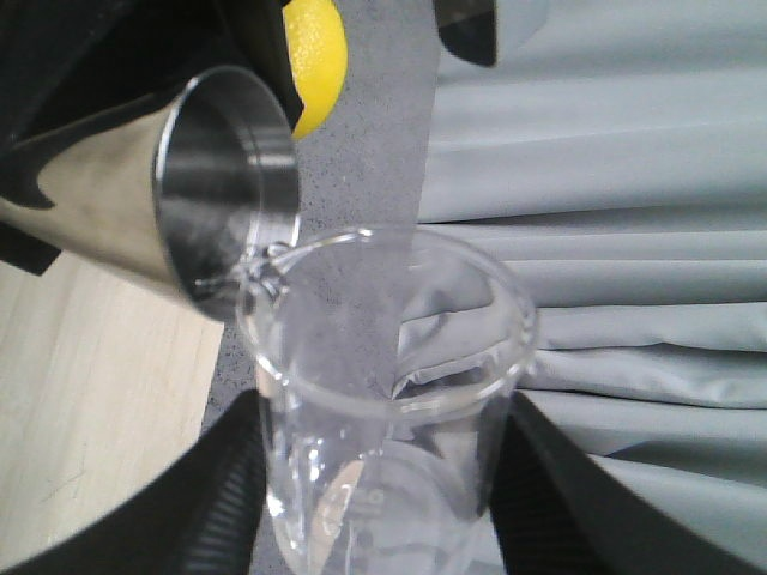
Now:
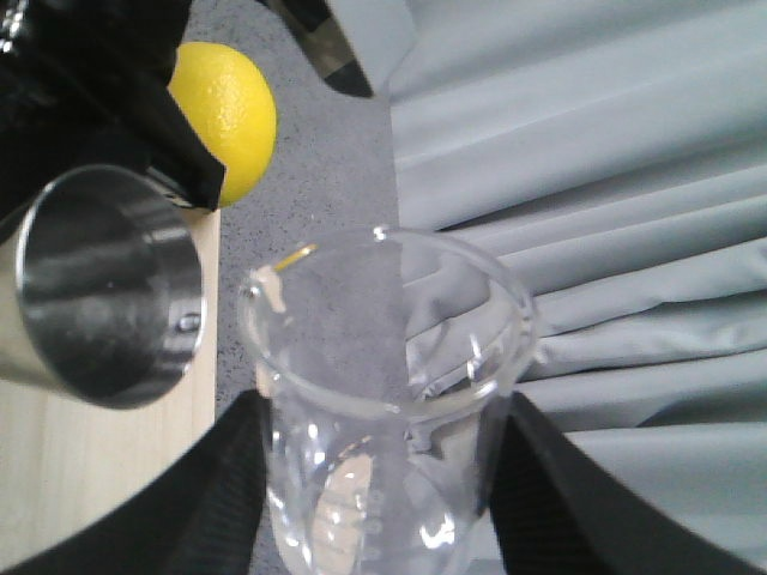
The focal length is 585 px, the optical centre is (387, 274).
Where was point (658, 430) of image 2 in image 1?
[628, 464]
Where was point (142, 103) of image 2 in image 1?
[254, 17]
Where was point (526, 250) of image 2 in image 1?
[539, 262]
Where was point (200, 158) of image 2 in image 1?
[285, 89]
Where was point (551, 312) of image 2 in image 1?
[550, 326]
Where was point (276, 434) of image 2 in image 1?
moved
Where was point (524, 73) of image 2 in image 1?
[576, 87]
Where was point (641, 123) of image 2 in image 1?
[681, 164]
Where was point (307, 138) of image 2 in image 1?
[355, 99]
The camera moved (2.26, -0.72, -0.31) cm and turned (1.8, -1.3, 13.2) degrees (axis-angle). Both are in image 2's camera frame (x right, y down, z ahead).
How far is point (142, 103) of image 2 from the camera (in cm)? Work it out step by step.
Same point in image 1: (254, 17)
Lens distortion: small
Without the rotation = (254, 17) rotated by (-1.8, 1.3, -13.2) degrees = (217, 75)
Parallax in x = 217 - 142 = 75 px
Pixels from centre = 217 - 387 = -170 px
Depth = (focal length * move right - pixels from centre * move ahead) / parallax = (585 * 2.26 - (-170) * (-0.31)) / 75 = (1322.1 - 52.7) / 75 = 1269.4 / 75 = 16.9 cm
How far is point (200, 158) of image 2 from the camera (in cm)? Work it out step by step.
Same point in image 1: (285, 89)
Lens distortion: small
Without the rotation = (285, 89) rotated by (-1.8, 1.3, -13.2) degrees = (262, 136)
Parallax in x = 262 - 200 = 62 px
Pixels from centre = 262 - 387 = -125 px
Depth = (focal length * move right - pixels from centre * move ahead) / parallax = (585 * 2.26 - (-125) * (-0.31)) / 62 = (1322.1 - 38.75) / 62 = 1283.35 / 62 = 20.7 cm
